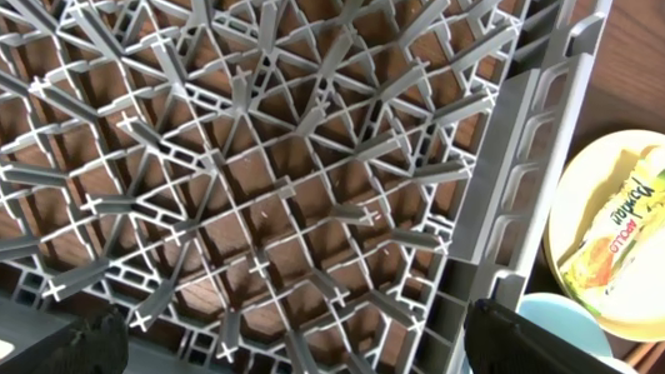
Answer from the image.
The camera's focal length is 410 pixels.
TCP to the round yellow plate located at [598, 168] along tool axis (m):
0.272
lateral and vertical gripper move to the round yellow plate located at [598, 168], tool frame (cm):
right: 28.7; down: 8.4
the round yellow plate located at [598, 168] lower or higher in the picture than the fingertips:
higher
